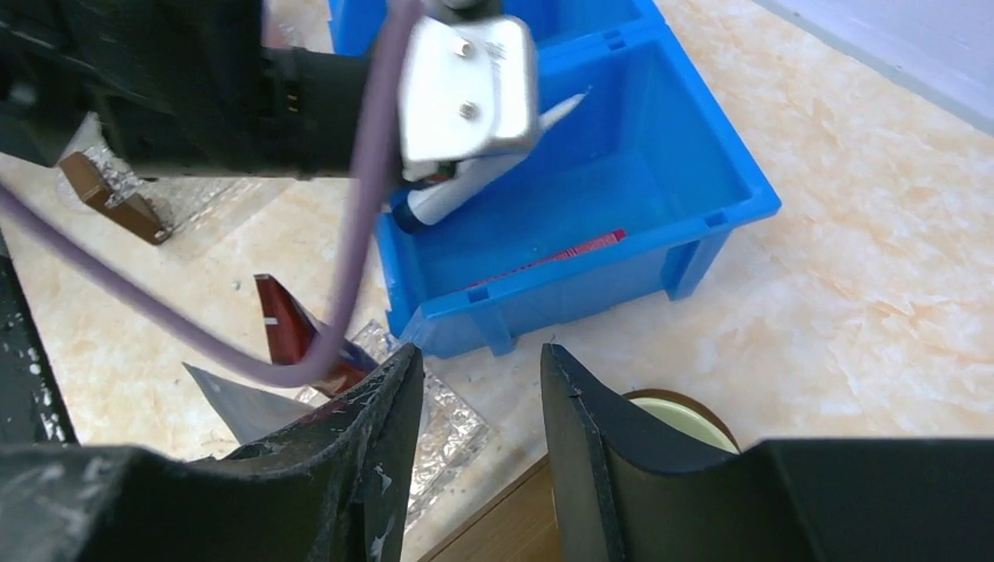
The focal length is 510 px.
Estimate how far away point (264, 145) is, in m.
0.201
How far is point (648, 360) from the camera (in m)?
0.360
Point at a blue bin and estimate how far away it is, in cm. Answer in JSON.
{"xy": [637, 186], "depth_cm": 41.4}
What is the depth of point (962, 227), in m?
0.366
